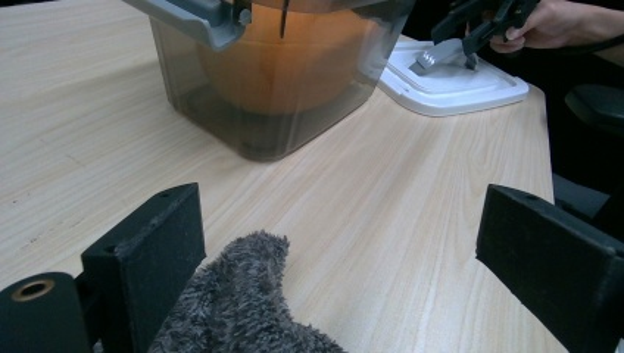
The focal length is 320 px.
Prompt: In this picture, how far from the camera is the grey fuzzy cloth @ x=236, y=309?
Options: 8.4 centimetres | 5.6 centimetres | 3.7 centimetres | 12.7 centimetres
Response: 12.7 centimetres

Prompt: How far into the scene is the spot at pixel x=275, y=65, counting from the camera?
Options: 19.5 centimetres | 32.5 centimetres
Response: 19.5 centimetres

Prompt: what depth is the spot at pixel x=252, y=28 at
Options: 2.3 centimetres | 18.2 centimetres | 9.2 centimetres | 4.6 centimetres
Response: 18.2 centimetres

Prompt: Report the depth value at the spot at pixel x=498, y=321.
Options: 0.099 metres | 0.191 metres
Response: 0.191 metres

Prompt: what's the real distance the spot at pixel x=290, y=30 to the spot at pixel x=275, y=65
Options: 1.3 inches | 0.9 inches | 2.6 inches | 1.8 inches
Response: 0.9 inches

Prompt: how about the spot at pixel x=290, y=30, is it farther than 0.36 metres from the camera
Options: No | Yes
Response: No

